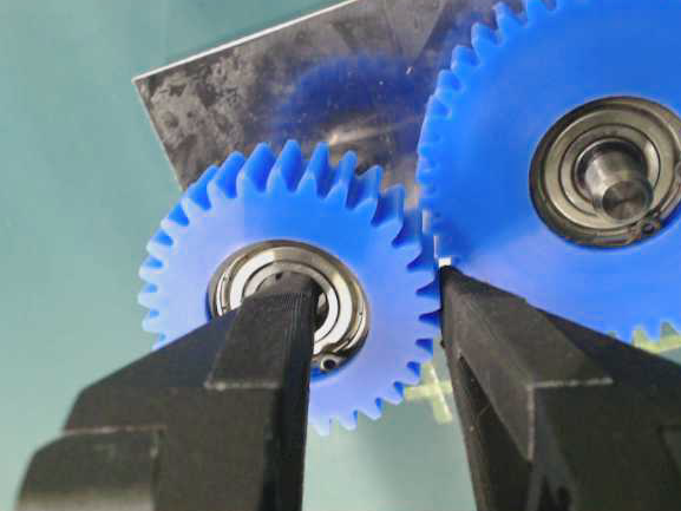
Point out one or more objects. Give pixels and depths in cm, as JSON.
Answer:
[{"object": "dark grey plate", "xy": [279, 91], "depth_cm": 20.6}, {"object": "big gear", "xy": [493, 149], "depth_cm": 16.2}, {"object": "small gear", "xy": [362, 237], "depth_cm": 16.3}]

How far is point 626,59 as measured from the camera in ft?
0.50

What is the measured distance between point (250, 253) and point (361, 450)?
5.30 inches

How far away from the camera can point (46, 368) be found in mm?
283

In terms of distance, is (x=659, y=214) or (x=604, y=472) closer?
(x=604, y=472)

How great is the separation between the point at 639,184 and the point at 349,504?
0.19 meters

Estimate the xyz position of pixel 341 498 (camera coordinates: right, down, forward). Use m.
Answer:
(0.000, 0.092, 0.290)

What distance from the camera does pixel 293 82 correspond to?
0.20 metres

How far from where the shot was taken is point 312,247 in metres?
0.17

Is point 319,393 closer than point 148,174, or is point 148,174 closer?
point 319,393

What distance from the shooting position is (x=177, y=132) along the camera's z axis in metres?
0.21

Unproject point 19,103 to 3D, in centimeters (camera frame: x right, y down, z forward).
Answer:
(-10.0, -4.8, 23.9)

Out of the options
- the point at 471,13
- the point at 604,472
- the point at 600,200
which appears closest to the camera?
the point at 604,472

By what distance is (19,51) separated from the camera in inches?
9.12

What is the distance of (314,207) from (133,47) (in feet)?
0.32

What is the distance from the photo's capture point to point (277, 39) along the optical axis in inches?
7.86

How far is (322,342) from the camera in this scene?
0.565 feet

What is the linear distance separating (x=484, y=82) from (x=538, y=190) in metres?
0.03
